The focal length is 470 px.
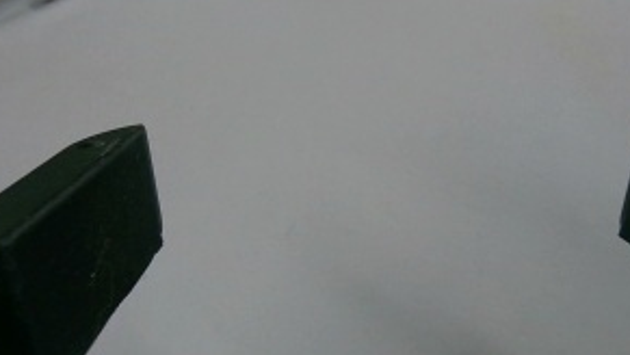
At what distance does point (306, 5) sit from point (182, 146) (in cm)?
13.5

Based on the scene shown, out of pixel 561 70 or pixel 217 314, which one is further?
pixel 561 70

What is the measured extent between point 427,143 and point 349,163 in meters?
0.034

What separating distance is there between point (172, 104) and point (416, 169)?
0.139 meters

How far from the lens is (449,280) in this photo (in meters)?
0.154

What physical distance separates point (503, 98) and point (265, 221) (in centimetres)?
11.9

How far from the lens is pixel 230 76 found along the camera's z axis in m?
0.263

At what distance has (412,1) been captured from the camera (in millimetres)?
282

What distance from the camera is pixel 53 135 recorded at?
25.8 centimetres

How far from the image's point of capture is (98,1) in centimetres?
36.9

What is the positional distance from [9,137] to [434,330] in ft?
0.792

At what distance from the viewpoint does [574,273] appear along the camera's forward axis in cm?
14.5

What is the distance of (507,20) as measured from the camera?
248mm

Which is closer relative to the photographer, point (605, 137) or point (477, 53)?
point (605, 137)

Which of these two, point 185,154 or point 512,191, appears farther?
point 185,154

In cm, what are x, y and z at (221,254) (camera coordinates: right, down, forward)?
(-3.4, 2.9, 18.2)

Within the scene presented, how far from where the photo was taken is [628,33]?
0.718 feet

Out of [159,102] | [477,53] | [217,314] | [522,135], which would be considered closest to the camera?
[217,314]

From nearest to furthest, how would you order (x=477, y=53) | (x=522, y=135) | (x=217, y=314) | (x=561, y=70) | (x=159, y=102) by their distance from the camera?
(x=217, y=314), (x=522, y=135), (x=561, y=70), (x=477, y=53), (x=159, y=102)

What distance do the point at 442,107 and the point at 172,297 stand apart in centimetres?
13.7

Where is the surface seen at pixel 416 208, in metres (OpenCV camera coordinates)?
(0.039, 0.012, 0.176)

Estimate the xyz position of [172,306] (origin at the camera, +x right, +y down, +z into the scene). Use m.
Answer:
(-0.049, 0.045, 0.172)

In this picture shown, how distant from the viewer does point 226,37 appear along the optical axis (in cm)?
29.4
